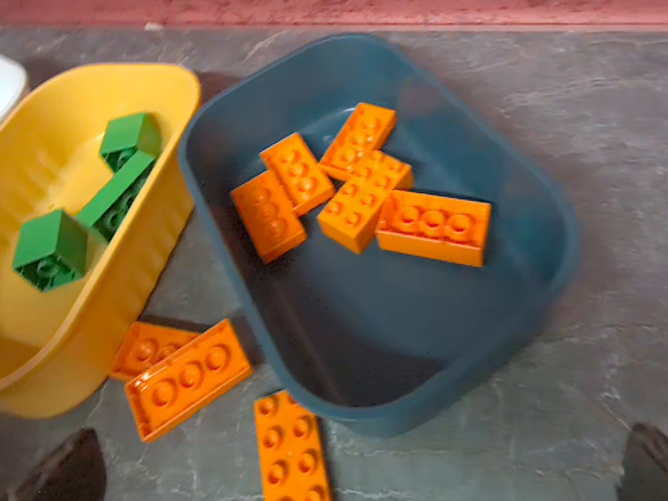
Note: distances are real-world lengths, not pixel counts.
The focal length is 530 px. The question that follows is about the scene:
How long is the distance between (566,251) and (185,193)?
258 mm

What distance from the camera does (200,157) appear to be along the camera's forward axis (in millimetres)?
358

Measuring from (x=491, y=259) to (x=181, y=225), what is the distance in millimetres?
216

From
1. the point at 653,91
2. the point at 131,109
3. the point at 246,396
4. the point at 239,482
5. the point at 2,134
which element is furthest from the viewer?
the point at 131,109

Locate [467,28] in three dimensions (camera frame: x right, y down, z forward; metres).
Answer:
(0.123, -0.190, 0.453)

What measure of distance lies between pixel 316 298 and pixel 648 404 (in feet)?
0.604

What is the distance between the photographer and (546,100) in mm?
380

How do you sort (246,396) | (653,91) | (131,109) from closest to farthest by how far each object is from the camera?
(246,396)
(653,91)
(131,109)

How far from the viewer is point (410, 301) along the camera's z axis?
322 millimetres

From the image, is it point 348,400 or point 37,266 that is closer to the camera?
point 348,400

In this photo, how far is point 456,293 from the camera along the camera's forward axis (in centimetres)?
31.7

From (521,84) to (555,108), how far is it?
3.5cm

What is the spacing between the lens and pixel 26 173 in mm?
430

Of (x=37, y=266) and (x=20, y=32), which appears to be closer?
(x=37, y=266)

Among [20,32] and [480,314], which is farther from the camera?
[20,32]

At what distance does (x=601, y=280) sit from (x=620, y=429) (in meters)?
0.076

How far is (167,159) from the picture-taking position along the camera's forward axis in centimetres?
34.5

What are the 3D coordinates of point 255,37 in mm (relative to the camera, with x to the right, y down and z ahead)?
(-79, -202, 510)

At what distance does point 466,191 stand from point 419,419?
0.143 meters

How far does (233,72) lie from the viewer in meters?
0.489

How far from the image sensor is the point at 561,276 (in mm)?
240

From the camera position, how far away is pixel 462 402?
290mm

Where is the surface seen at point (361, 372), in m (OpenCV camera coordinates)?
(0.016, 0.061, 0.308)
